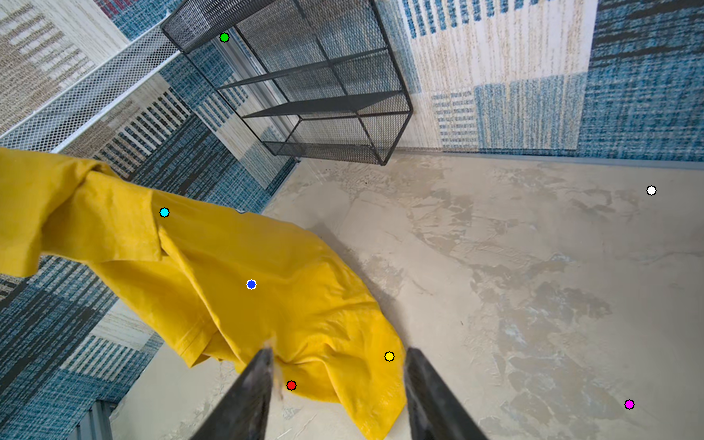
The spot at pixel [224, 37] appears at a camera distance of 573 mm.
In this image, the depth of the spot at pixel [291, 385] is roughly 305 mm.
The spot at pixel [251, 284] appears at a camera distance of 293 mm.
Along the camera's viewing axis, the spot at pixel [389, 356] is 327 mm out.
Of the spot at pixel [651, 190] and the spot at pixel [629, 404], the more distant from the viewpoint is the spot at pixel [651, 190].
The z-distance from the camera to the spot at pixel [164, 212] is 229 mm.
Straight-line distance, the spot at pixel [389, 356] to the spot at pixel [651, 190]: 353 mm.
